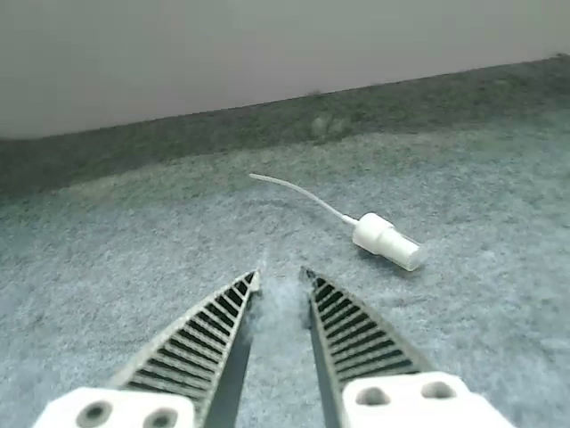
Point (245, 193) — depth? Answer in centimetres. It's 33.6 centimetres away.
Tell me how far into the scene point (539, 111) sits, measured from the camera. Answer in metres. Roughly 0.336 metres from the viewpoint.
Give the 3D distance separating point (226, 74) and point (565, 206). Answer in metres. That's roughly 0.339 metres.
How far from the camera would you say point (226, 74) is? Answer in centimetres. About 44.0 centimetres from the camera.
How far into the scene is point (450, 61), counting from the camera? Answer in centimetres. 41.5 centimetres from the camera.
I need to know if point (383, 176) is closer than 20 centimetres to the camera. no
